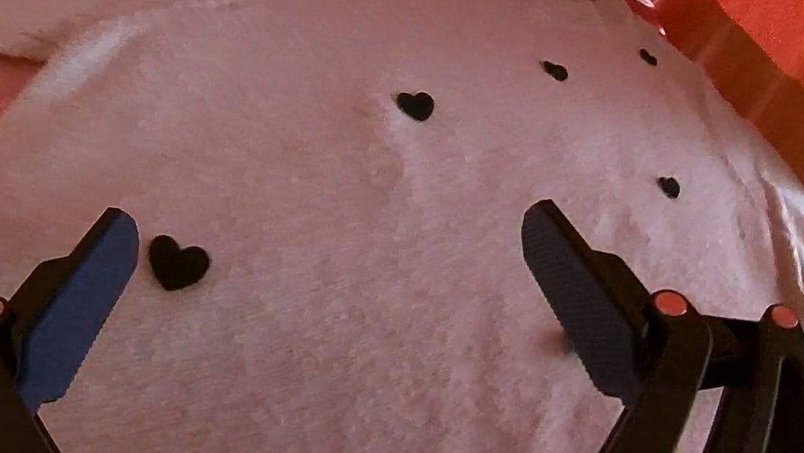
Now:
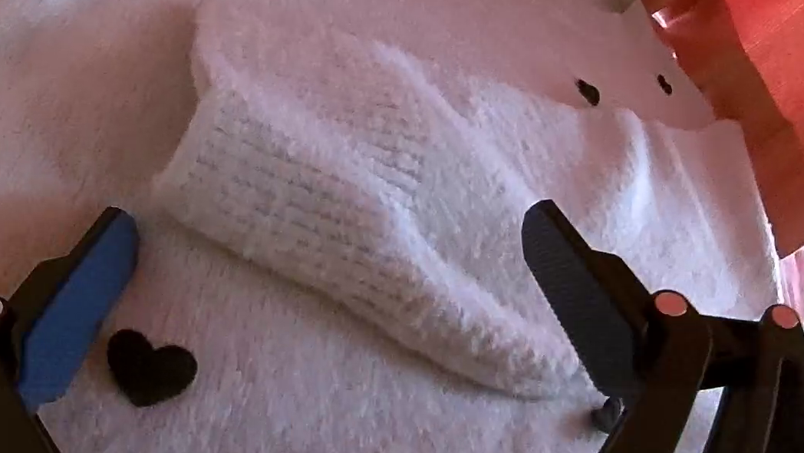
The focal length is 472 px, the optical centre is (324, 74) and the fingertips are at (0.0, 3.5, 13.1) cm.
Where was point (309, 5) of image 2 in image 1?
[299, 33]
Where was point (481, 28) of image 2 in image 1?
[456, 35]
